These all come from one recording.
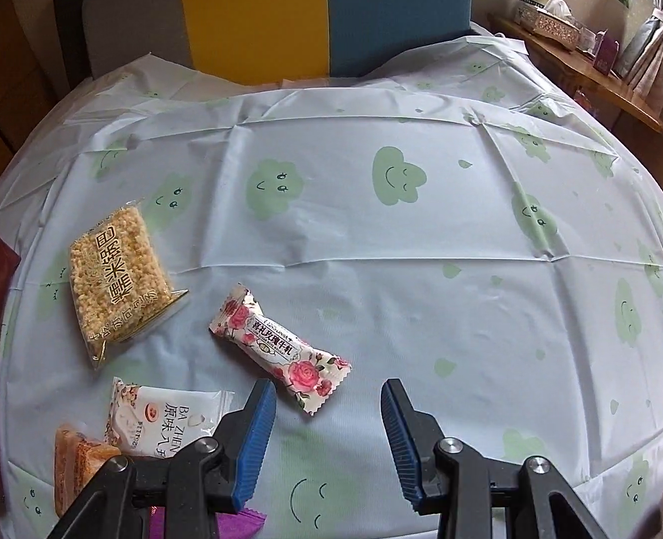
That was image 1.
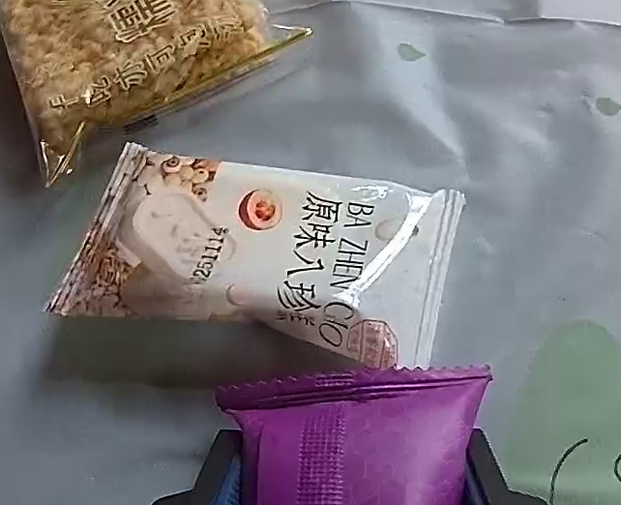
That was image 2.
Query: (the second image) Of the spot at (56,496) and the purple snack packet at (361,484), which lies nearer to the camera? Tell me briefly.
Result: That would be the purple snack packet at (361,484).
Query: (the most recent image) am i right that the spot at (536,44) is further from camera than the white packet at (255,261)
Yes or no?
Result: Yes
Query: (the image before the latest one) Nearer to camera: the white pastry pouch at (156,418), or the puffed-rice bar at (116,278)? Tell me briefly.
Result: That's the white pastry pouch.
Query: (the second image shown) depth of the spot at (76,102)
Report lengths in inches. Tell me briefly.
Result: It's 5.7 inches away.
